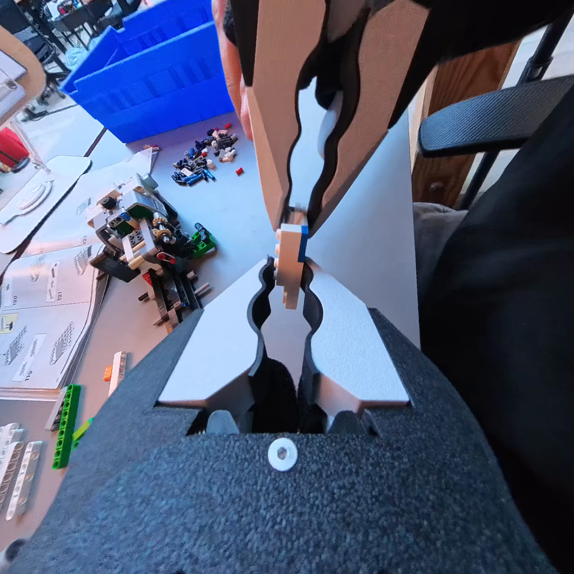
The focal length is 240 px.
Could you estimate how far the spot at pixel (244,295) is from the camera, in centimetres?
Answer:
about 10.3 cm
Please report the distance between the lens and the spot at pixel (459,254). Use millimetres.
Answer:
about 251 mm
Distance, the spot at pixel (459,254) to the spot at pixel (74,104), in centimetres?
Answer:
about 487.2 cm
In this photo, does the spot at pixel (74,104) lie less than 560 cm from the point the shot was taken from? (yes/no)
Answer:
yes
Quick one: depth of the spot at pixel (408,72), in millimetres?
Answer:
about 104 mm
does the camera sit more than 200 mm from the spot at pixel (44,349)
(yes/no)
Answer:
yes
